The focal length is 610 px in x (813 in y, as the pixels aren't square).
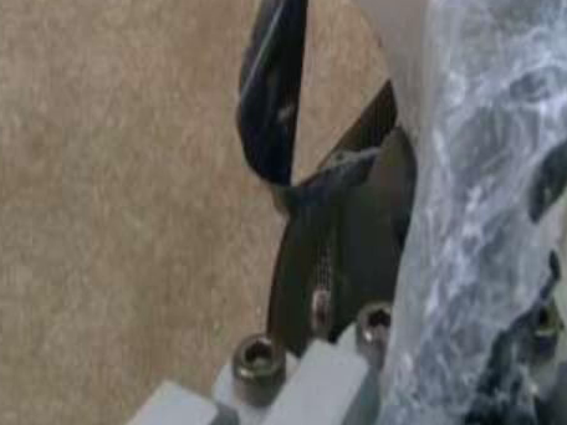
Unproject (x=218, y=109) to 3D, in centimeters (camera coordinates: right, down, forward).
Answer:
(-5.0, -6.2, 49.2)

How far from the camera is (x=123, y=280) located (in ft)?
1.42

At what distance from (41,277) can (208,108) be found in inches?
5.99

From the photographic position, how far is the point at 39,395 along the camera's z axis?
1.320ft

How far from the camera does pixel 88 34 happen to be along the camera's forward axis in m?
0.49

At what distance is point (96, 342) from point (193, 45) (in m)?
0.20

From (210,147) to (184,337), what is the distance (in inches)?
4.49

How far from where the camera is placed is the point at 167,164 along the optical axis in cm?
46.7

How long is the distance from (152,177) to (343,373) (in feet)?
1.26

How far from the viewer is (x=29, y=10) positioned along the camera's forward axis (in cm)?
49.0

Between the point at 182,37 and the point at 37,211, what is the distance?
154 mm

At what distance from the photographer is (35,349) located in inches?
16.14

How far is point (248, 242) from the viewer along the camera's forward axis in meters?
0.46

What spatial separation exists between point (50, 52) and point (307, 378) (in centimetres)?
44.2

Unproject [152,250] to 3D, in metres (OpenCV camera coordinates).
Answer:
(-0.091, 0.019, 0.444)

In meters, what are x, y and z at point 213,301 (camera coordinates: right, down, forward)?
(-0.048, 0.046, 0.440)

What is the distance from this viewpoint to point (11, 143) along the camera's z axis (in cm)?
45.1

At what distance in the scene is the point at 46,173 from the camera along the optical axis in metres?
0.45
